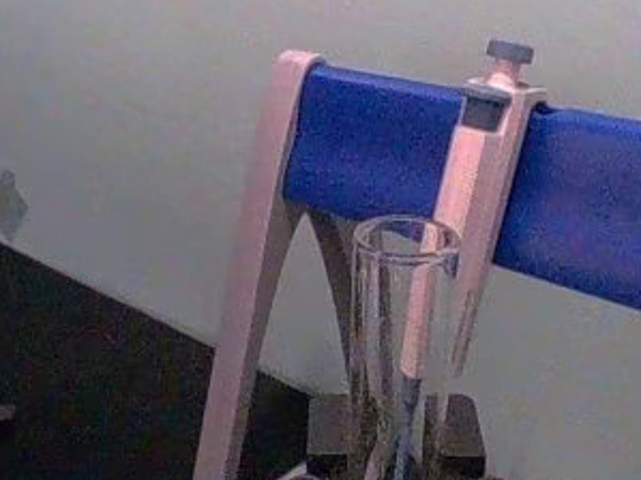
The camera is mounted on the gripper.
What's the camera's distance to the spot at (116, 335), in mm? 718 millimeters.
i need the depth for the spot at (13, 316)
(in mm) 745 millimeters.
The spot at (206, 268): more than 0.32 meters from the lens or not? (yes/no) Yes.
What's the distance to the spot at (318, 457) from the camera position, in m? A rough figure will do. 0.15 meters.
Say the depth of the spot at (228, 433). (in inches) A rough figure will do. 18 inches.
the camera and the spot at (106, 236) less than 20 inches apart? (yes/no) No.
